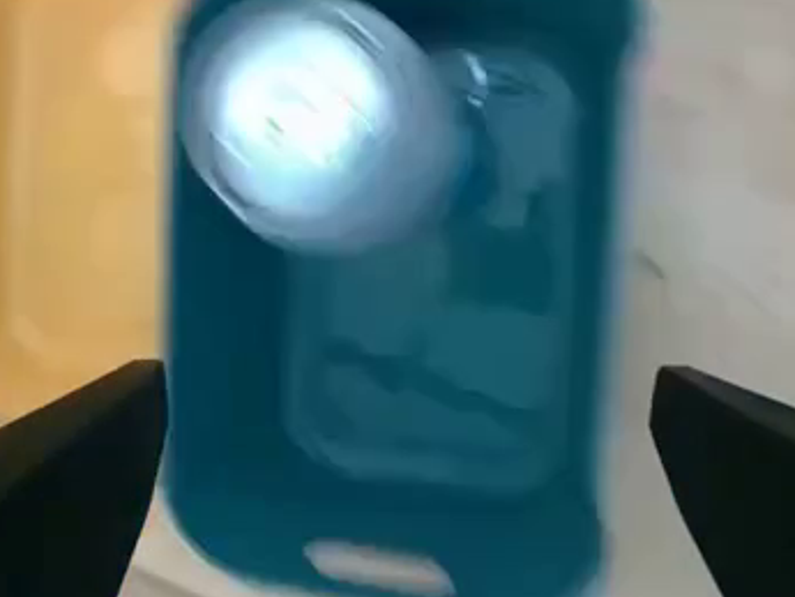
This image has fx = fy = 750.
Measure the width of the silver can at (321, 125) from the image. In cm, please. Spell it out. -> six centimetres
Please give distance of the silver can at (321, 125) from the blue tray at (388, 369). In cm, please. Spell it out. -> fifteen centimetres
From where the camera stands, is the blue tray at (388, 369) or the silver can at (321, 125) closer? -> the silver can
